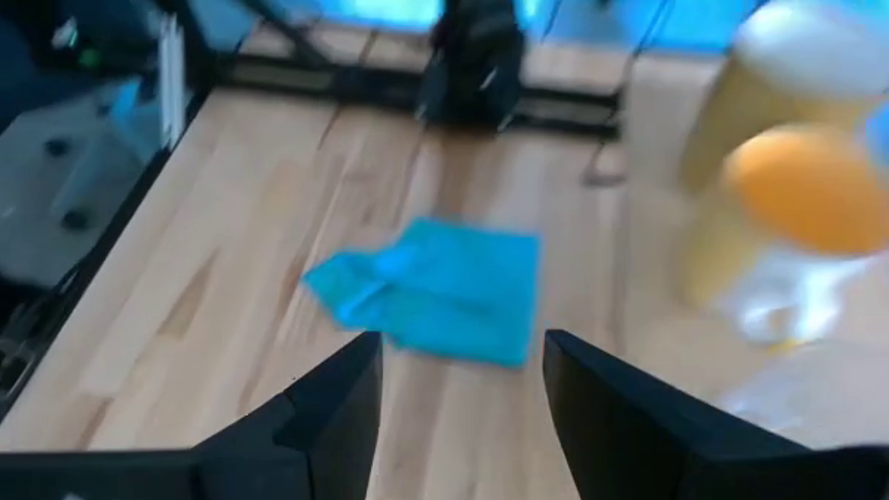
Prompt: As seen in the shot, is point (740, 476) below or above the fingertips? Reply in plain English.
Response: In the shot, point (740, 476) is below the fingertips.

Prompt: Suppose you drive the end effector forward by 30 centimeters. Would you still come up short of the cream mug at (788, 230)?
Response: No.

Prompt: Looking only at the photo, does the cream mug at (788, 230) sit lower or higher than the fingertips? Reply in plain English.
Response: In the photo, the cream mug at (788, 230) appears higher than the fingertips.

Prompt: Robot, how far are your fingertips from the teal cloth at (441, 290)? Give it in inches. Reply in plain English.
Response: Distance from the claw tips to the teal cloth at (441, 290) is estimated at 14.7 inches.

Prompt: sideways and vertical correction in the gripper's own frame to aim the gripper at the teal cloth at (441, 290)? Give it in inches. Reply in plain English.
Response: The in-plane displacement from the gripper axis to the teal cloth at (441, 290) amounts to 0.2 inches to the right and 5.3 inches down.

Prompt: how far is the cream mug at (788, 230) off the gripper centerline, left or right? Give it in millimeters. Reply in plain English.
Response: Seen from the wrist camera, the cream mug at (788, 230) is offset from the fingertips by 172 millimeters to the right.

